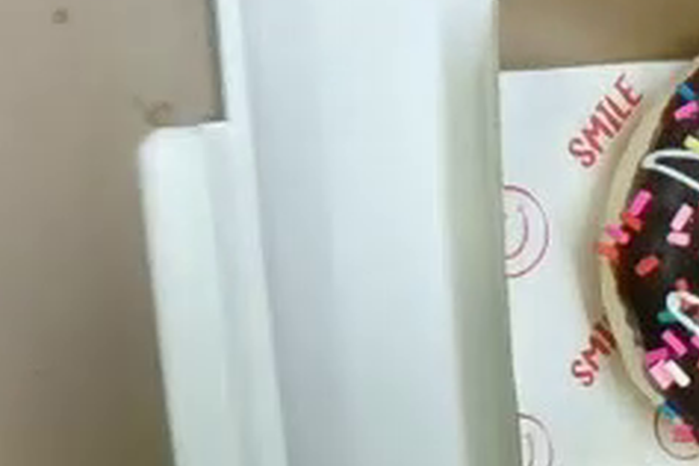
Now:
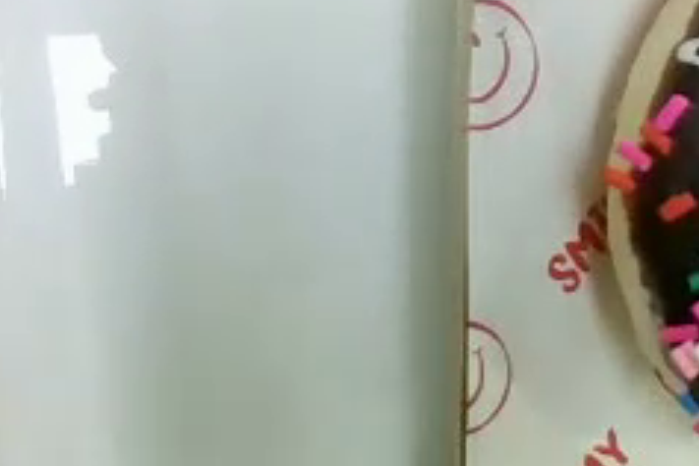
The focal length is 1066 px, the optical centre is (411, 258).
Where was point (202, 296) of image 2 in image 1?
[448, 405]
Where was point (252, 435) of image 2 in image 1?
out of view
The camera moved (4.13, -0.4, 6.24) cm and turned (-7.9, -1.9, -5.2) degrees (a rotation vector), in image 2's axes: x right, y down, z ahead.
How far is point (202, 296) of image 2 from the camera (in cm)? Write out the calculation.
In image 1: (448, 405)
Lens distortion: small
Without the rotation = (448, 405) rotated by (7.9, 1.9, 5.2) degrees = (476, 262)
Disparity in x = 476 - 202 = 274 px
Pixels from centre = 476 - 411 = 65 px
Depth = (focal length · move right - pixels from centre · move ahead) / disparity = (1066 · 4.13 - 65 · 6.24) / 274 = (4402.58 - 405.6) / 274 = 3996.98 / 274 = 14.6 cm
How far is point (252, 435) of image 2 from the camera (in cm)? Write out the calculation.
In image 1: out of view, so can't triangulate
Depth by eye ≈ 15.1 cm
